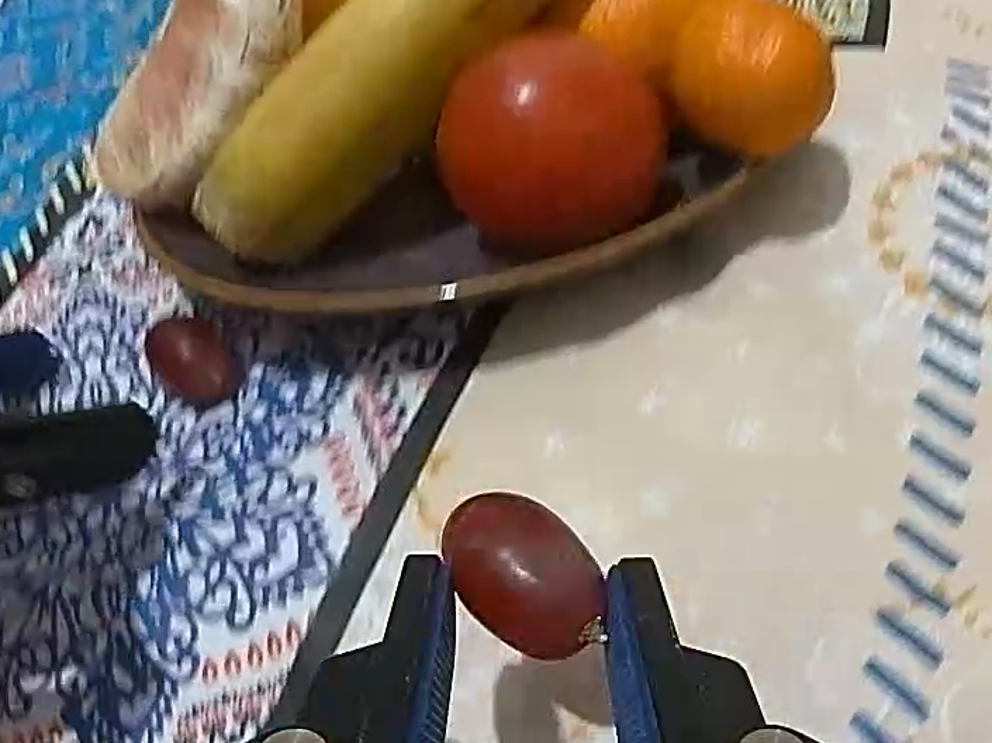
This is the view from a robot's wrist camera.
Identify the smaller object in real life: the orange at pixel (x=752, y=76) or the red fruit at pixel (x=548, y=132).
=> the orange
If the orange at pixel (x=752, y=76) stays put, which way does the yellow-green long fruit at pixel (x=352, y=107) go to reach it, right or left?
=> right
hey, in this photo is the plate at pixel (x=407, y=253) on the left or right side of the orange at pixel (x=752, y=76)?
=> left
